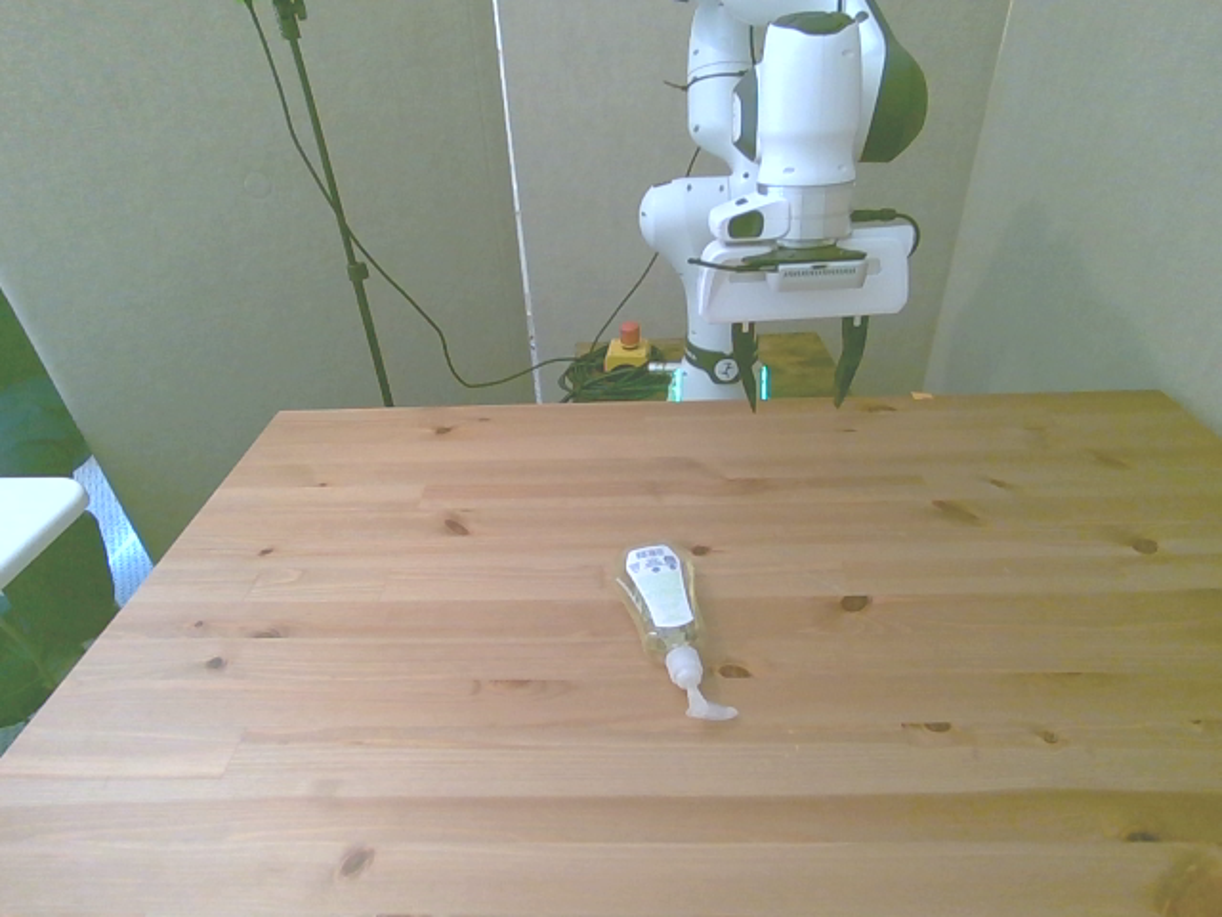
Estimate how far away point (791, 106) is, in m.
0.614
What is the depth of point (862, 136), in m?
0.700
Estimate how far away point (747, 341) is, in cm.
73.6
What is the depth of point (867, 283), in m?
0.700
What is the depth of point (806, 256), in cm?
67.7
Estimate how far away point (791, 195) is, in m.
0.646
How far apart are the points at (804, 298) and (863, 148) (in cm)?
15.5
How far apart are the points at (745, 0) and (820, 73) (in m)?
0.281
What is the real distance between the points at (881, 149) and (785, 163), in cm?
13.5
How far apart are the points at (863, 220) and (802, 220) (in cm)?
7.4
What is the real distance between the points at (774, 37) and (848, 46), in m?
0.062
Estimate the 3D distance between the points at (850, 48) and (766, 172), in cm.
11.2
